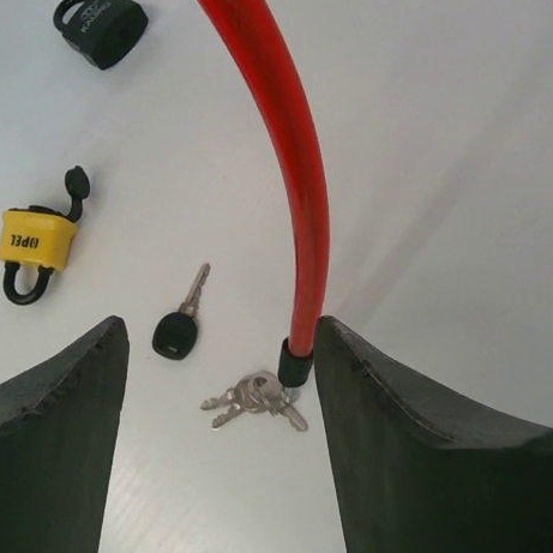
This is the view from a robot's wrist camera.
Measured along the approach axis, the fingertips are short of the small padlock located at 102,31 by 30.2 cm.
To be in line with the small padlock located at 102,31, the fingertips should slide 8.9 cm to the left.
Ignoring sideways offset, the key located at 176,331 is ahead of the fingertips along the tool axis by 8.7 cm.
To reach the key located at 176,331, the hand has to go left.
